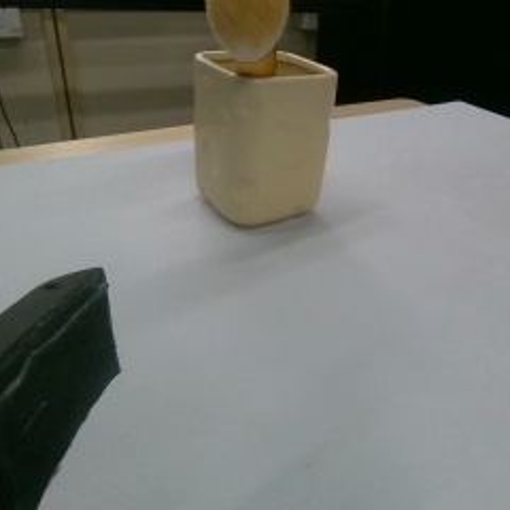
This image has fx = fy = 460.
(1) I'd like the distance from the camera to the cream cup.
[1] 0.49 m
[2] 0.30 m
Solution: [2] 0.30 m
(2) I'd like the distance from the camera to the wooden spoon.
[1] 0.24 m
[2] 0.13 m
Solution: [1] 0.24 m
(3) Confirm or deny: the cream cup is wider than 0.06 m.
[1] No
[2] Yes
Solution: [2] Yes
